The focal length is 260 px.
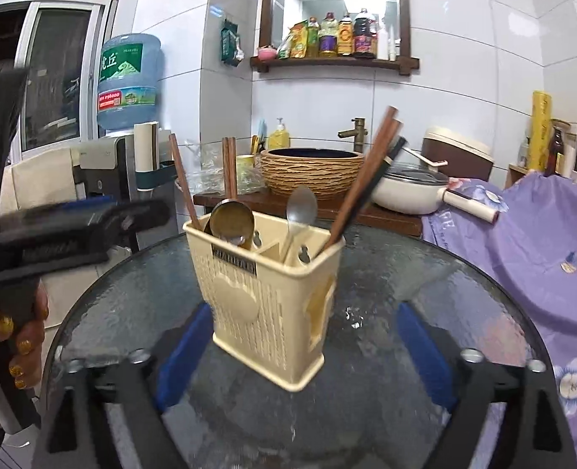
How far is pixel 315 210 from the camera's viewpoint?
0.224 meters

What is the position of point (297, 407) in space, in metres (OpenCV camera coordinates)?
(0.006, 0.174, 0.217)

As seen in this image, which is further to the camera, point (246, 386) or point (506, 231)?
point (506, 231)

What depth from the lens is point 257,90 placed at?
1.144 meters

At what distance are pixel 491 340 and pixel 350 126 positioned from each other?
40.62 inches

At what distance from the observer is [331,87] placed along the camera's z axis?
1027 mm

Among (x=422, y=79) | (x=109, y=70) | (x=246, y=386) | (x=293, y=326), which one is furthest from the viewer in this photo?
(x=422, y=79)

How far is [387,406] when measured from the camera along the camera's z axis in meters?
0.208

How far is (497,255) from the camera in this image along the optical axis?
0.507 metres

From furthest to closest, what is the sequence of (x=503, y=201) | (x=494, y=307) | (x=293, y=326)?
(x=503, y=201) > (x=494, y=307) > (x=293, y=326)

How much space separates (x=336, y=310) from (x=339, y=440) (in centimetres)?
19.9

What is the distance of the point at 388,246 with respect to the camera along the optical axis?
0.552m

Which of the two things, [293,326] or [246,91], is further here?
[246,91]

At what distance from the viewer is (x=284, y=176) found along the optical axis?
2.682 feet

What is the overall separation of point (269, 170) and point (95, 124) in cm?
87.4

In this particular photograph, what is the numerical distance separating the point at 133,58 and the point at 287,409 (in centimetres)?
108.5

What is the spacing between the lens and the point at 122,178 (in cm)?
75.6

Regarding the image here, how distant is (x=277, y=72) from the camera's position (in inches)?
42.37

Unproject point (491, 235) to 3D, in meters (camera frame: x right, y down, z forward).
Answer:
(0.539, 0.005, 0.535)

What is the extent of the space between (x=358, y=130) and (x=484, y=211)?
2.040 feet

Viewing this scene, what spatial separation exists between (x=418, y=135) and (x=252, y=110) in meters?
0.808

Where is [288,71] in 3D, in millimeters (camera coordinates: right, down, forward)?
(-9, -775, 1057)

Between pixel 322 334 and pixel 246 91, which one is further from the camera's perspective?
pixel 246 91
